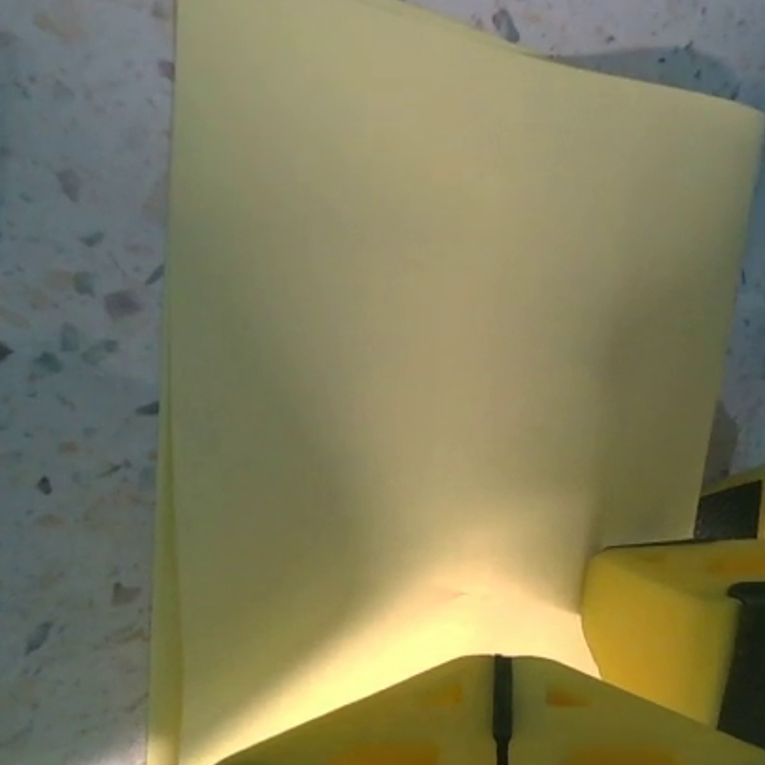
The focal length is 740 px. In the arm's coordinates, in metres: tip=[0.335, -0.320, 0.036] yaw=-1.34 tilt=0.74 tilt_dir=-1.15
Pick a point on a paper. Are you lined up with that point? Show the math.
Paper: pixel (439, 312)
Where the gripper would land if it went straight down: (399, 614)
Offset right in the picture ~ 0.008 m
Offset up in the picture ~ 0.044 m
Picture right, in the arm's axes = (cos(yaw), sin(yaw)) = (cos(-1.34), sin(-1.34)) = (0.229, -0.973)
Picture up, in the arm's axes = (-sin(yaw), cos(yaw)) = (0.973, 0.229)
Move = offset right * picture right + offset up * picture up = 0.008 * (0.229, -0.973) + 0.044 * (0.973, 0.229) = (0.045, 0.002) m
Target = tip + move = (0.335, -0.320) + (0.045, 0.002) = (0.380, -0.318) m
Length of the move = sqrt(0.045**2 + 0.002**2) = 0.045 m
Lined up (within 0.02 m)? 0.045 >= 0.02, so no
